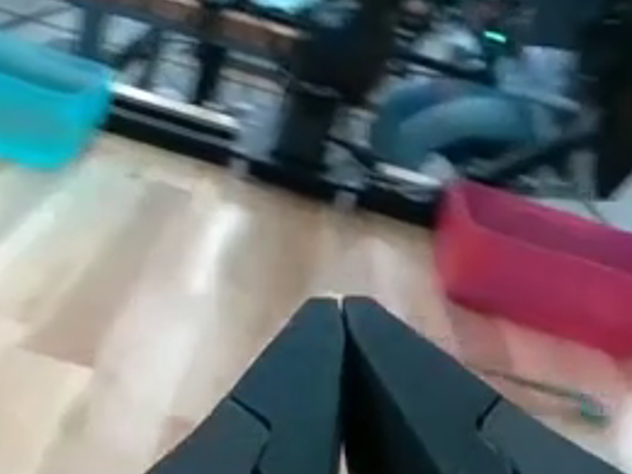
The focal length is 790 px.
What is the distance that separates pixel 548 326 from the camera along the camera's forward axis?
0.628m

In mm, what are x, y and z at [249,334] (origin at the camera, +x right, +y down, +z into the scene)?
(-42, 60, 488)

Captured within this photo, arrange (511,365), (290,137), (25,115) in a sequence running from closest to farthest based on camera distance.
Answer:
1. (511,365)
2. (25,115)
3. (290,137)

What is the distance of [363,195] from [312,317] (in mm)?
667

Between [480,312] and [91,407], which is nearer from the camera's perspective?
[91,407]

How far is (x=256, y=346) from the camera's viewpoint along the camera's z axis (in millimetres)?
476

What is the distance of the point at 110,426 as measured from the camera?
1.212 ft

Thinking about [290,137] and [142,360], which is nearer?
[142,360]

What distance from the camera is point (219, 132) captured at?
798 mm

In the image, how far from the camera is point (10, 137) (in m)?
0.606

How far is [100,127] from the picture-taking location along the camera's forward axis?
0.746 metres

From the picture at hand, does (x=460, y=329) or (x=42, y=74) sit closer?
(x=460, y=329)

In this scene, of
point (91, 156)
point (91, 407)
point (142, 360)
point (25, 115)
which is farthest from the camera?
point (91, 156)

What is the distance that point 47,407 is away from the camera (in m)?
0.368

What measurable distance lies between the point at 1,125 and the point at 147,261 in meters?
0.183

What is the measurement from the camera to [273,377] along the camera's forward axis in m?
0.079

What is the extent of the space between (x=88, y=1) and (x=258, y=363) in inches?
70.61

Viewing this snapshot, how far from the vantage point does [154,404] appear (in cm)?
39.6

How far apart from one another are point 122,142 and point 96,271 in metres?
0.262

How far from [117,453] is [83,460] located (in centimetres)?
1.6

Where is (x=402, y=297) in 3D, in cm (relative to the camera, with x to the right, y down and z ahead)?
(6.5, 4.6, 60.9)

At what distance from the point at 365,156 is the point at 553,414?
352 millimetres

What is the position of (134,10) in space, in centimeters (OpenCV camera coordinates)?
(-40.7, -50.5, 172.0)
